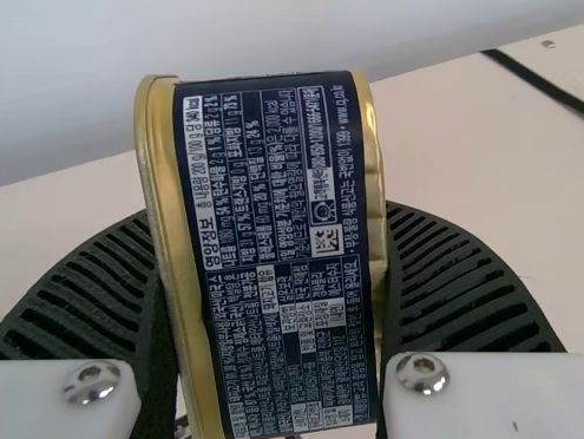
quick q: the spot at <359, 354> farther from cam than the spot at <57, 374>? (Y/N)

Y.

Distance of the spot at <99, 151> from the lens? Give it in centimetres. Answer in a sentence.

The distance from the camera to the spot at <99, 151> is 38.6 cm.

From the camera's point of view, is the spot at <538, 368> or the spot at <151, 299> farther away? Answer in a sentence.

In this photo, of the spot at <151, 299> and the spot at <538, 368>, the more distant one is the spot at <151, 299>.

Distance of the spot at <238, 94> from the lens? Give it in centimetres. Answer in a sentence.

Along the camera's viewing axis, the spot at <238, 94> is 9.0 cm out.

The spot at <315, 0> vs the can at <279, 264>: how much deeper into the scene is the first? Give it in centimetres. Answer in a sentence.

In this image, the spot at <315, 0> is behind the can at <279, 264> by roughly 29.5 cm.

